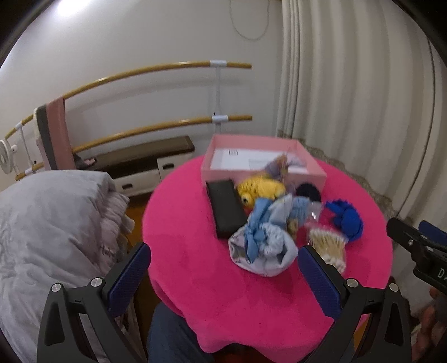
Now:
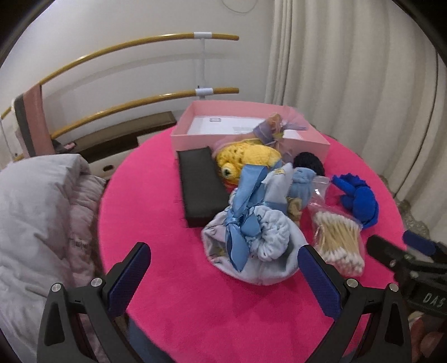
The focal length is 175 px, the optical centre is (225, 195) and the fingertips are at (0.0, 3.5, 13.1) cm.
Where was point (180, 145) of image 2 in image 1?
[208, 177]
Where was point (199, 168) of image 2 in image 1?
[224, 196]
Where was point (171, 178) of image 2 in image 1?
[202, 203]
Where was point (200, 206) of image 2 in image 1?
[227, 224]
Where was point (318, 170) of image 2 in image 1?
[315, 197]
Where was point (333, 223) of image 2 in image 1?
[322, 237]
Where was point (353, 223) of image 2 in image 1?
[339, 237]
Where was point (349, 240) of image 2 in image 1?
[334, 249]
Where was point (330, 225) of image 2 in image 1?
[319, 238]
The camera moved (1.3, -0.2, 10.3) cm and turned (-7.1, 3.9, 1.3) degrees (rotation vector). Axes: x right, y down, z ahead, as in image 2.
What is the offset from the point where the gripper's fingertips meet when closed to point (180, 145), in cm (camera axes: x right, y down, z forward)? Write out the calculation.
Same point in image 1: (208, 177)
Lens distortion: too large to triangulate
Depth: about 31.8 cm
Right of the camera: about -8.7 cm
Down from the camera: about -9.5 cm
From the fingertips = (right, down, depth) - fingertips = (-8.7, -9.5, 31.8) - (0.0, 3.5, 13.1) = (-8.7, -13.0, 18.7) cm
Would the fingertips close on that exact spot? no
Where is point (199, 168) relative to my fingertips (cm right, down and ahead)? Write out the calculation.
Same point in image 1: (224, 196)
Lens distortion: too large to triangulate
Depth: about 27.8 cm
Right of the camera: about -4.3 cm
Down from the camera: about -4.3 cm
From the fingertips = (right, down, depth) - fingertips = (-4.3, -4.3, 27.8) - (0.0, 3.5, 13.1) = (-4.3, -7.8, 14.7) cm
Would the fingertips close on that exact spot? no
